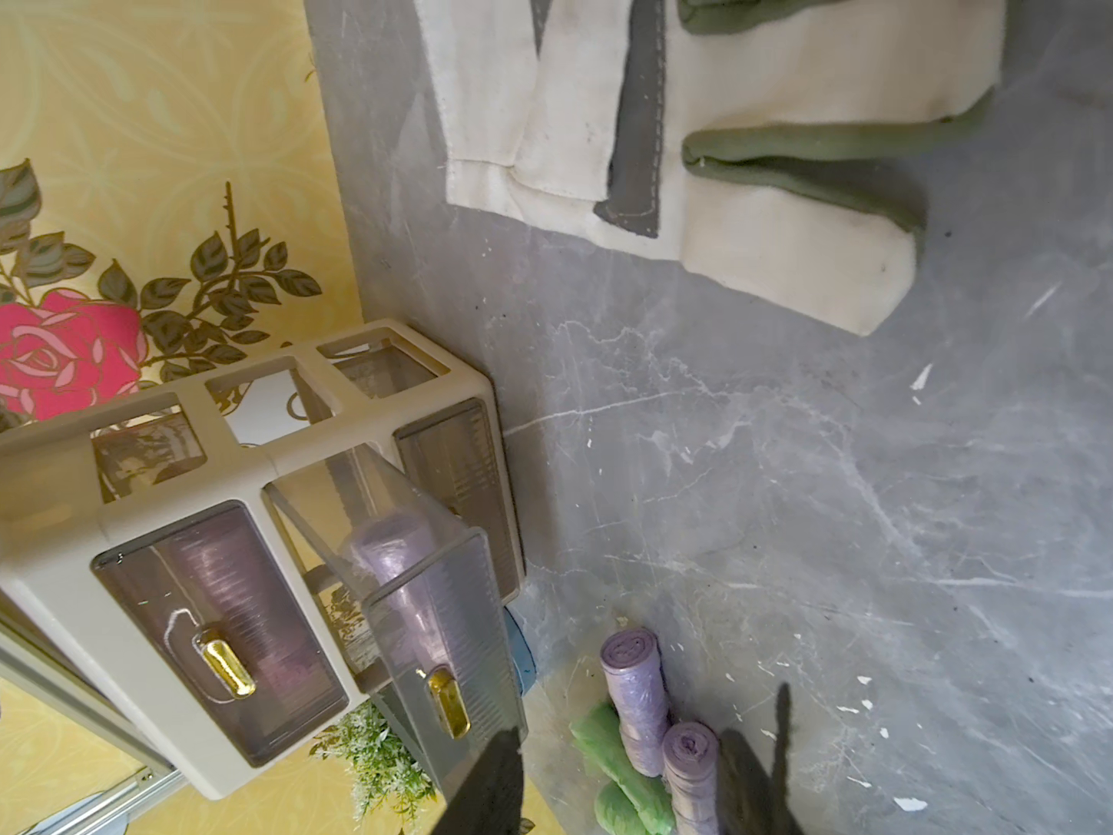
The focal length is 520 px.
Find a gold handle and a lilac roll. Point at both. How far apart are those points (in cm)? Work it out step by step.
Gold handle: pixel (223, 661), depth ≈ 31.0 cm
Lilac roll: pixel (627, 654), depth ≈ 33.1 cm
Difference in the image plane ≈ 24.3 cm
Depth difference = 33.1 − 31.0 = 2.1 cm
Total distance = √(difference in the image plane² + depth difference²) = √(24.3² + 2.1²) = 24.4 cm
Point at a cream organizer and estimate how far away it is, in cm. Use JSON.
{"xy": [248, 532], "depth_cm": 29.7}
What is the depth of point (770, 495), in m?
0.221
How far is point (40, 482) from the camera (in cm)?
28.8
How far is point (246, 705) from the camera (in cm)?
33.4
